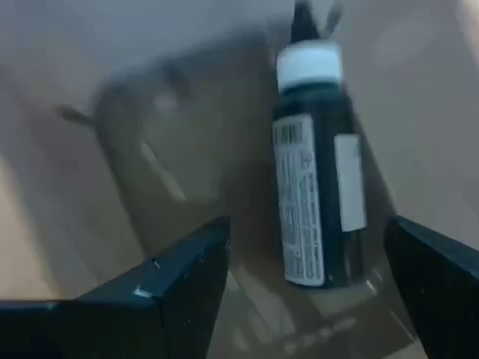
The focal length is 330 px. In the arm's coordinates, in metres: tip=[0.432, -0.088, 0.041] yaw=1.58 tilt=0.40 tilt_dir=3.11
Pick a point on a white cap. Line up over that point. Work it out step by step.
White cap: pixel (309, 66)
Spot straight below the gripper: (315, 231)
Gap right in the image ≈ -0.001 m
Gap up in the image ≈ 0.059 m
Image right, in the arm's axes = (cos(yaw), sin(yaw)) = (cos(1.58), sin(1.58)) = (-0.009, 1.000)
Image up, in the arm's axes = (-sin(yaw), cos(yaw)) = (-1.000, -0.009)
Move = gap right * image right + gap up * image up = -0.001 * (-0.009, 1.000) + 0.059 * (-1.000, -0.009) = (-0.059, -0.002) m
New position = tip + move = (0.432, -0.088) + (-0.059, -0.002) = (0.373, -0.090) m
Distance to move = sqrt((-0.059)^2 + (-0.002)^2) = 0.059 m
Lined up before moving (within 0.02 m)? 0.059 >= 0.02, so no
